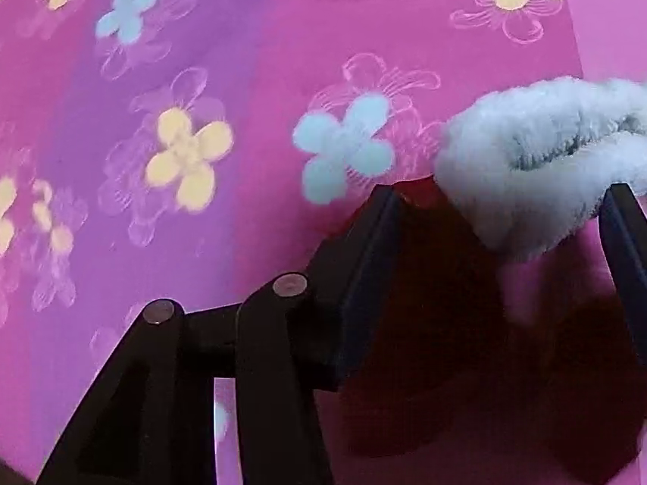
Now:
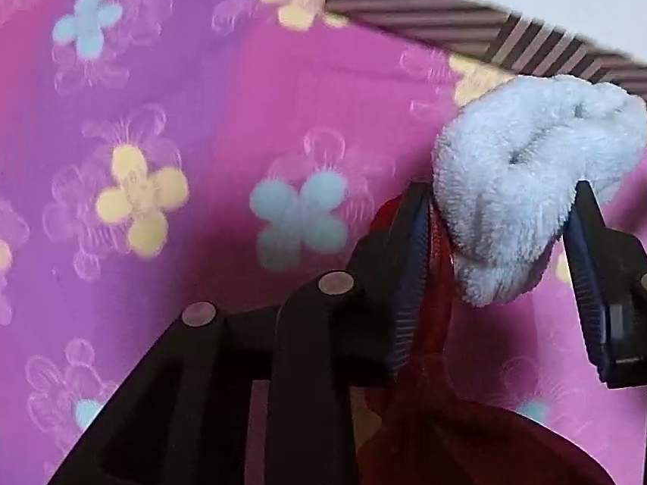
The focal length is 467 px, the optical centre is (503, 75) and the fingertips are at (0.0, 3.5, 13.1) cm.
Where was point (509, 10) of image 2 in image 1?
out of view
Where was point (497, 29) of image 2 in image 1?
out of view
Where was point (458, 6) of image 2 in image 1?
out of view
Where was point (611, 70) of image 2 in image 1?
out of view
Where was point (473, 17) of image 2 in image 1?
out of view
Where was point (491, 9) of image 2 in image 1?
out of view
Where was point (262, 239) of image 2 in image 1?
[308, 172]
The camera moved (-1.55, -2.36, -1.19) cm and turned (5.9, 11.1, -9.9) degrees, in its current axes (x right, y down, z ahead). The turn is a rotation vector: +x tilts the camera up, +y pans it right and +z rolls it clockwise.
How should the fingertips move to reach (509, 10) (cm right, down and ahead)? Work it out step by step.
Match in image 1: out of view, so can't triangulate
Depth ≈ 18.9 cm
Right of the camera = (x − centre x) × depth ÷ focal length = (509 − 503) × 18.9 ÷ 467 = 0.2 cm
Down from the camera = (y − centre y) × depth ÷ focal length = (10 − 75) × 18.9 ÷ 467 = -2.6 cm
From the fingertips = (right, down, depth) − fingertips = (0.2, -2.6, 18.9) − (0.0, 3.5, 13.1) = (0.2, -6.1, 5.8) cm
Would the fingertips close on that exact spot? no
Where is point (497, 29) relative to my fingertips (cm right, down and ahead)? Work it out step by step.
Match in image 1: out of view, so can't triangulate
Depth ≈ 19.9 cm
Right of the camera = (x − centre x) × depth ÷ focal length = (497 − 503) × 19.9 ÷ 467 = -0.3 cm
Down from the camera = (y − centre y) × depth ÷ focal length = (29 − 75) × 19.9 ÷ 467 = -2.0 cm
From the fingertips = (right, down, depth) − fingertips = (-0.3, -2.0, 19.9) − (0.0, 3.5, 13.1) = (-0.3, -5.5, 6.8) cm
Would the fingertips close on that exact spot? no
